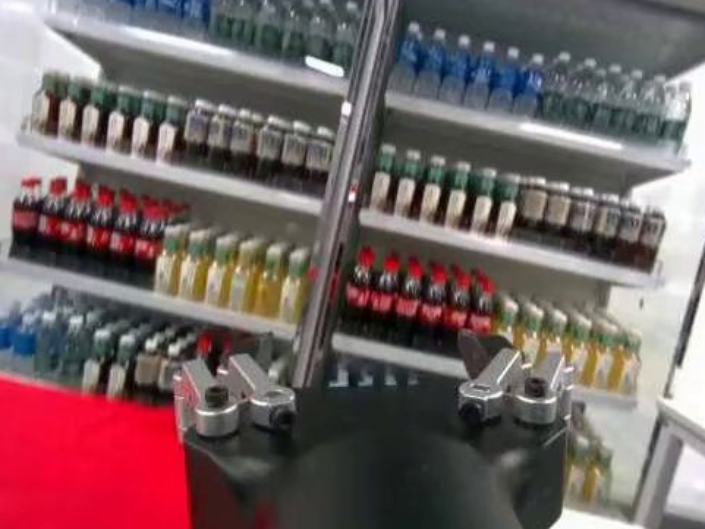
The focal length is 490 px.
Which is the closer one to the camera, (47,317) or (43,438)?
(43,438)

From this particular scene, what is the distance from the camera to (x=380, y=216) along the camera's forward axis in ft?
3.249

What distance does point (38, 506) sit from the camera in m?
0.329

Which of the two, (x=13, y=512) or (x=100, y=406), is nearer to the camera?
(x=13, y=512)

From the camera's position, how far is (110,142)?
1026 millimetres

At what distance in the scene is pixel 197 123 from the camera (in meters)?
1.030

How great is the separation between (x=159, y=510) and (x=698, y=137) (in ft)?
5.168

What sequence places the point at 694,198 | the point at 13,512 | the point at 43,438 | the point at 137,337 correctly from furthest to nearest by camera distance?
1. the point at 694,198
2. the point at 137,337
3. the point at 43,438
4. the point at 13,512

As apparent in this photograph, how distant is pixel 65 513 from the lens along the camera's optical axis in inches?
12.91

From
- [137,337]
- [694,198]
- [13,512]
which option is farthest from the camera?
[694,198]

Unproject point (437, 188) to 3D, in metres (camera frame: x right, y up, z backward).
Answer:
(0.178, 0.158, -1.005)

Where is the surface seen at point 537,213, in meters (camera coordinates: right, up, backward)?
(0.395, 0.109, -1.019)

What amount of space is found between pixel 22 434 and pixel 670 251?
1.547 m

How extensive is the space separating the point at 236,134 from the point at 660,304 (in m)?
1.243

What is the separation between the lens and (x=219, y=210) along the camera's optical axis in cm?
120.0

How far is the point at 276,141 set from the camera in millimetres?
1028

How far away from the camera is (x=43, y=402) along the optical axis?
44.0 cm

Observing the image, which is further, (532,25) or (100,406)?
(532,25)

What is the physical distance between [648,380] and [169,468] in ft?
4.710

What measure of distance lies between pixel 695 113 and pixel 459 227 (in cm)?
85.6

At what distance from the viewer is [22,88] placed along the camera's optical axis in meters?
1.437

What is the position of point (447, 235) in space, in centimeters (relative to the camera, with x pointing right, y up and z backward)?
(19.7, 6.0, -99.6)
